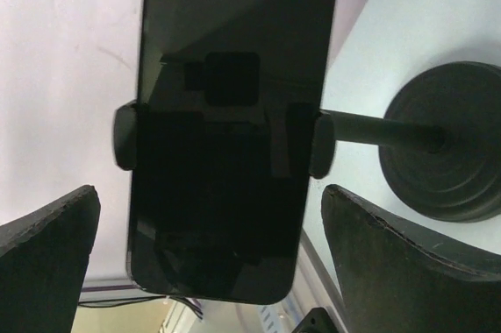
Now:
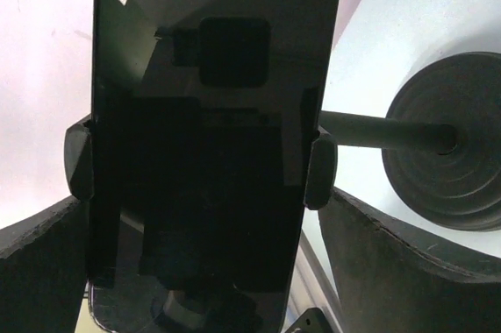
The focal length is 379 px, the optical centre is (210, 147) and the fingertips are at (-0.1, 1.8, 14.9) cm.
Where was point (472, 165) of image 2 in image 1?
[458, 161]
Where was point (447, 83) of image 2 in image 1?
[436, 89]
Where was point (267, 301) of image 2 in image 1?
[267, 266]
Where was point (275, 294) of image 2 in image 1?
[277, 259]
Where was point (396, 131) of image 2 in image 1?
[391, 130]
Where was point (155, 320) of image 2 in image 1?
[170, 279]
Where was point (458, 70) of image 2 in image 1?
[445, 77]
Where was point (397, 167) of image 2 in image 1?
[392, 164]
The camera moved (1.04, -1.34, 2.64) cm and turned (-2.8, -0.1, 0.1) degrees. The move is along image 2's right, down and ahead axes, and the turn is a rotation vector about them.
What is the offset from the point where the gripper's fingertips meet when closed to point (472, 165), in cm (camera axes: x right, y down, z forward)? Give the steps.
In image 1: (458, 161)
Lens distortion: small
Without the rotation = (458, 161) rotated by (2.8, 0.1, -0.1) degrees = (459, 142)
Shift in y = 142 - 165 = -23 px
Pixels from centre = 142 - 147 = -5 px
Depth = (focal length * move down - pixels from centre * move ahead) / shift = (379 * (-1.34) - (-5) * 2.64) / (-23) = (-507.86 - (-13.2)) / (-23) = -494.66 / (-23) = 21.5 cm
Right of the camera ≈ 15.1 cm
Down from the camera ≈ 1.0 cm
Offset = (right, down, depth) - fingertips = (15.1, 1.0, 21.5) - (-0.1, 1.8, 14.9) = (15.2, -0.8, 6.6) cm
Between the fingers? no
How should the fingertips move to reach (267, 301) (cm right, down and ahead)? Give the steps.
In image 1: (267, 266)
Lens distortion: small
Without the rotation = (267, 266) rotated by (2.8, 0.1, -0.1) degrees = (267, 246)
Shift in y = 246 - 301 = -55 px
Pixels from centre = 246 - 147 = 99 px
Depth = (focal length * move down - pixels from centre * move ahead) / shift = (379 * (-1.34) - 99 * 2.64) / (-55) = (-507.86 - 261.36) / (-55) = -769.22 / (-55) = 14.0 cm
Right of the camera = (x - centre x) * depth / focal length = (267 - 210) * 14.0 / 379 = 2.1 cm
Down from the camera = (y - centre y) * depth / focal length = (301 - 147) * 14.0 / 379 = 5.7 cm
Offset = (right, down, depth) - fingertips = (2.1, 5.7, 14.0) - (-0.1, 1.8, 14.9) = (2.2, 3.9, -0.9) cm
Between the fingers? maybe
